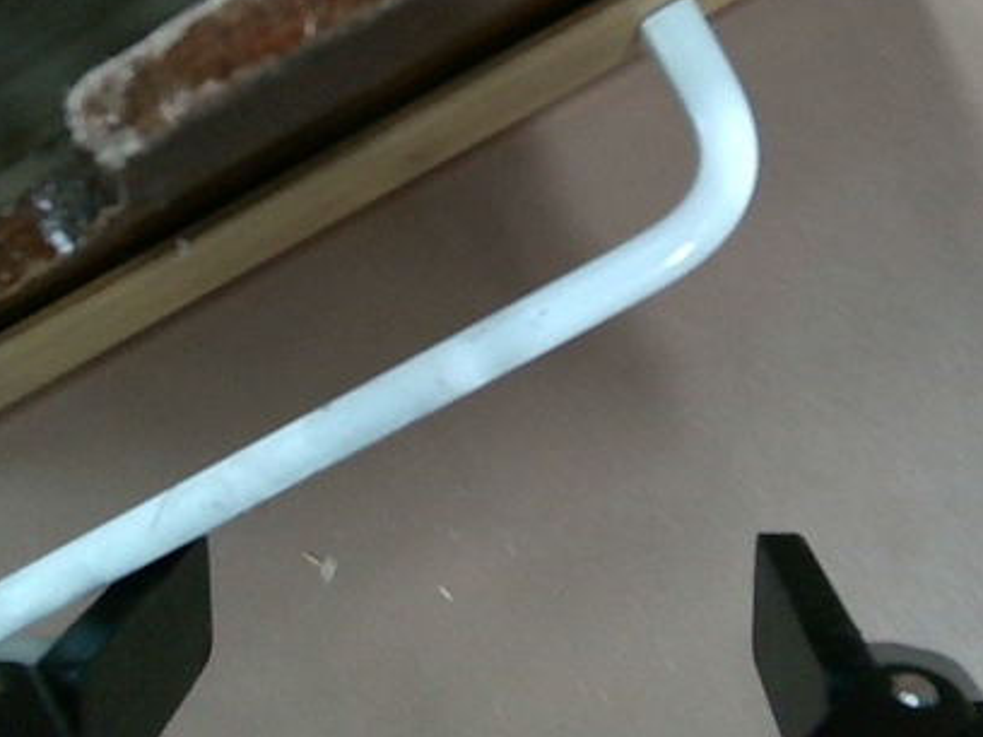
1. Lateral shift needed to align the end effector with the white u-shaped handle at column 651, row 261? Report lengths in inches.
1.0 to the right
